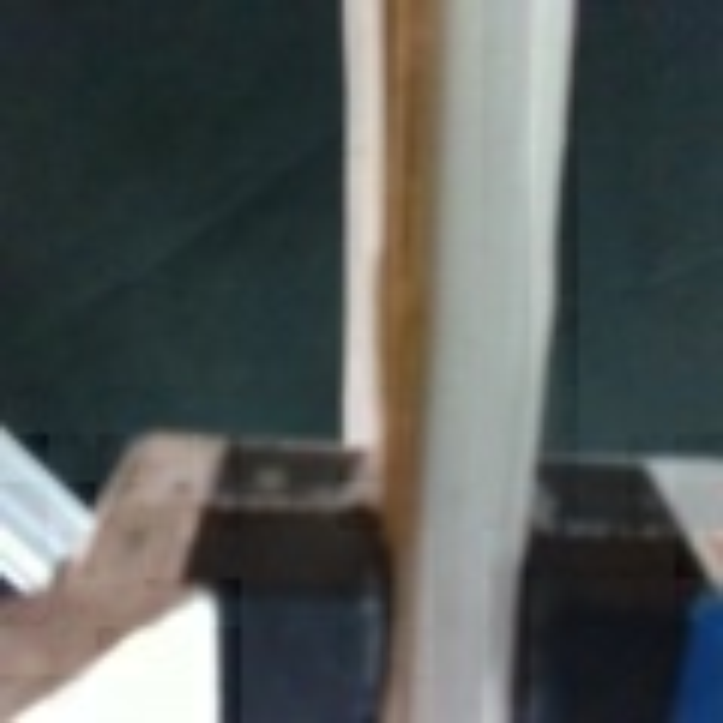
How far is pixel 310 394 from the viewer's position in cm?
65.7

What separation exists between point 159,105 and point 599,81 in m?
0.257

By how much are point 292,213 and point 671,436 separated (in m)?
0.298

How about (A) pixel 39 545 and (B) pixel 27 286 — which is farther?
(B) pixel 27 286

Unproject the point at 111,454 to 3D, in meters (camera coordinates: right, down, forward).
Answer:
(-0.217, 0.050, 0.711)

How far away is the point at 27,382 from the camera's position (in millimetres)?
677

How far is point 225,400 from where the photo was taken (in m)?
0.668

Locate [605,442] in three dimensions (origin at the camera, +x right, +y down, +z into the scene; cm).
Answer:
(15.0, 3.7, 64.1)

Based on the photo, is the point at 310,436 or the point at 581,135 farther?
the point at 310,436

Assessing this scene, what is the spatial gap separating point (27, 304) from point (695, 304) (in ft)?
1.467

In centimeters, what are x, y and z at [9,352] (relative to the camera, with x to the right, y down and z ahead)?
(-27.4, -2.7, 66.2)

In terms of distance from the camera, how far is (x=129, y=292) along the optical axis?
623 millimetres

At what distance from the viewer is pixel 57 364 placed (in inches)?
26.17

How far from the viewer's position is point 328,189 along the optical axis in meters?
0.565

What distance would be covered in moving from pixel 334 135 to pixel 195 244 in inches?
4.75

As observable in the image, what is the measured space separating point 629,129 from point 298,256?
0.217 meters

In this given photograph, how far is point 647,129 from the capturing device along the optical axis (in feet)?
1.721

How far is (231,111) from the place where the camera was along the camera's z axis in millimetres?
546

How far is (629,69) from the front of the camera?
0.508m

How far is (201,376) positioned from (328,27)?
26.2 centimetres
